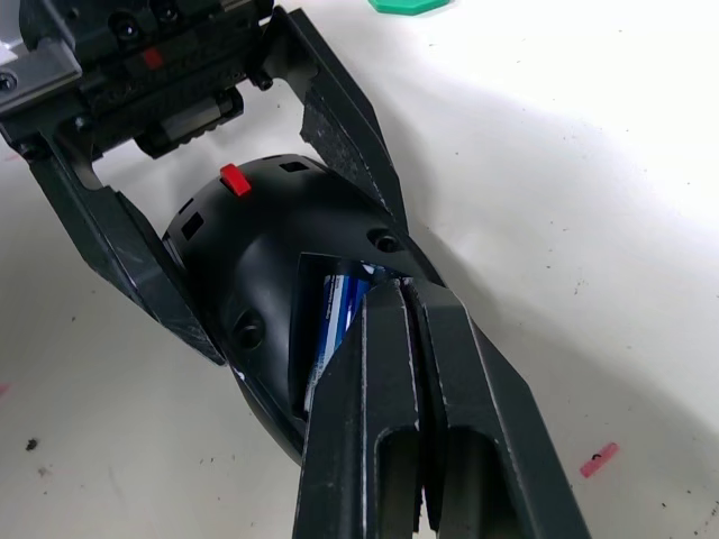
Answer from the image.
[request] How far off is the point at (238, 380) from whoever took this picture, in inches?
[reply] 4.3
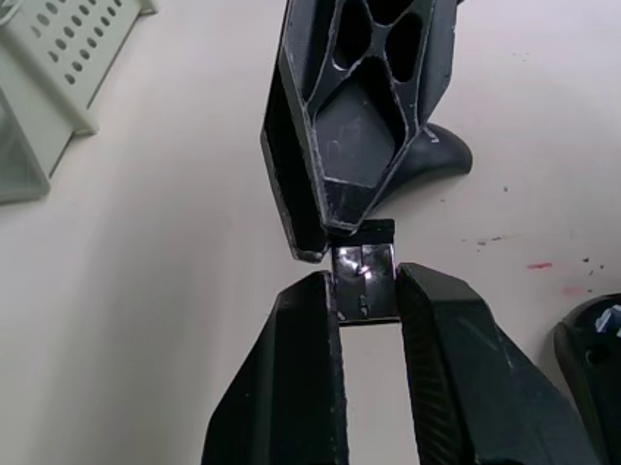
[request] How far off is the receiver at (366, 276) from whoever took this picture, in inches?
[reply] 3.8
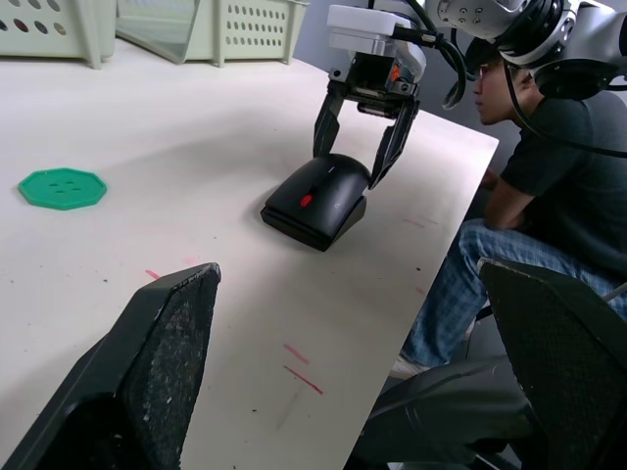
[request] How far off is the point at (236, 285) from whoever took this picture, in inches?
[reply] 8.4
